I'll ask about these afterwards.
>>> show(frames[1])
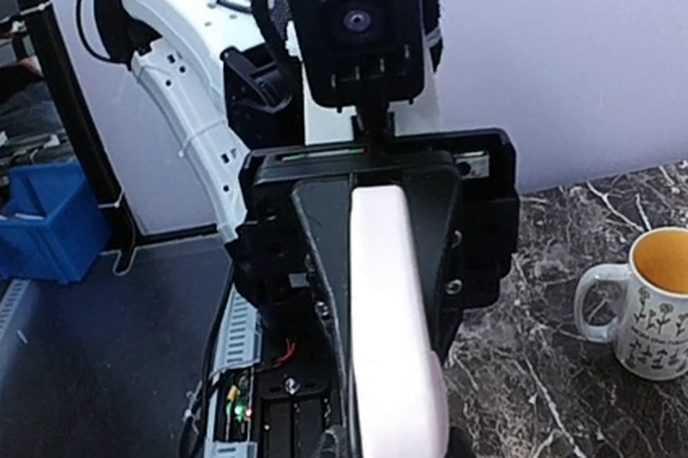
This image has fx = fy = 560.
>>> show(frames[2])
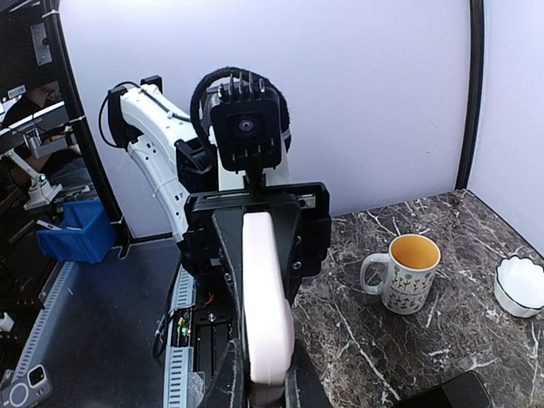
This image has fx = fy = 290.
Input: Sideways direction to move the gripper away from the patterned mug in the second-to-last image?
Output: left
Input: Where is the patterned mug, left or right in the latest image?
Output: right
